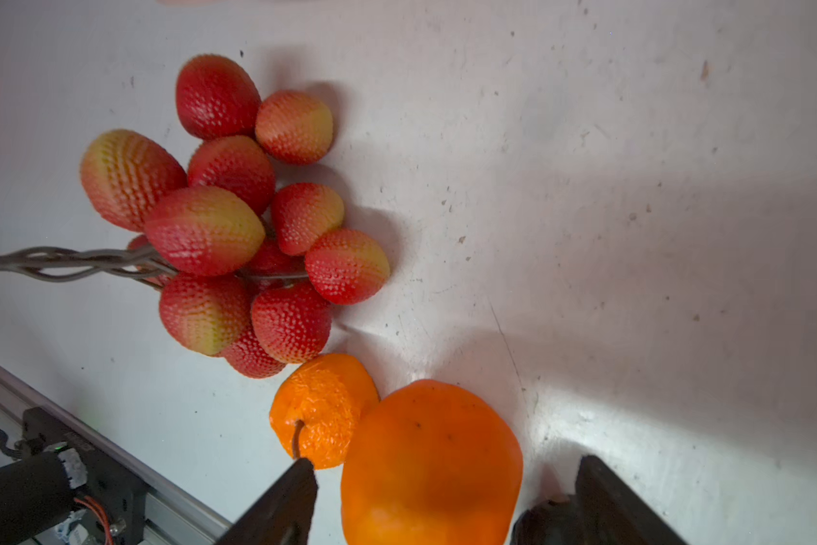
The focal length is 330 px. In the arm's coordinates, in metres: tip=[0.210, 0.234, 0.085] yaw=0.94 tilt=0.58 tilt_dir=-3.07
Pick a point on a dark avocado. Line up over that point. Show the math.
Dark avocado: pixel (543, 543)
Going straight down, the gripper lands at: (470, 428)
Gap right in the image ~ 0.026 m
Gap up in the image ~ -0.043 m
Image right, in the arm's axes = (cos(yaw), sin(yaw)) = (cos(0.94), sin(0.94)) = (0.590, 0.808)
Image up, in the arm's axes = (-sin(yaw), cos(yaw)) = (-0.808, 0.590)
Move = gap right * image right + gap up * image up = 0.026 * (0.590, 0.808) + (-0.043) * (-0.808, 0.590) = (0.050, -0.004) m
Goal = tip + move = (0.210, 0.234) + (0.050, -0.004) = (0.260, 0.230) m
Distance to move = sqrt(0.050**2 + (-0.004)**2) = 0.050 m
Already lined up (within 0.02 m)? 0.050 >= 0.02, so no
